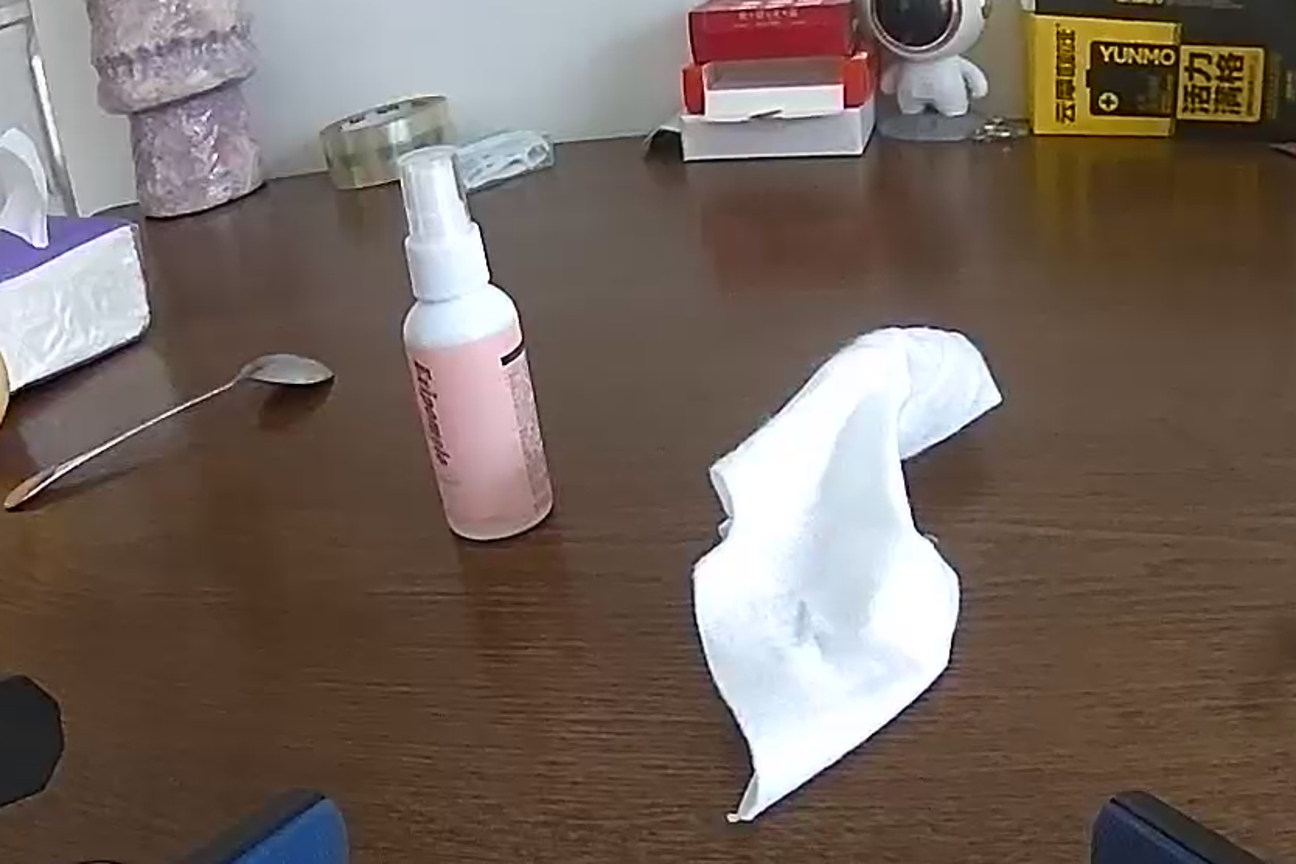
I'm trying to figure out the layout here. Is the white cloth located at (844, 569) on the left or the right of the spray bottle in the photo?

right

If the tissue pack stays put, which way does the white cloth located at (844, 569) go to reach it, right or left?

left

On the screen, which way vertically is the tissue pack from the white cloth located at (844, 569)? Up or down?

up

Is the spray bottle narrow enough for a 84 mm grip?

yep

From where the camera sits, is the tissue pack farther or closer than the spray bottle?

farther

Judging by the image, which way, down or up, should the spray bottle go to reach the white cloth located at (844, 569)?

down

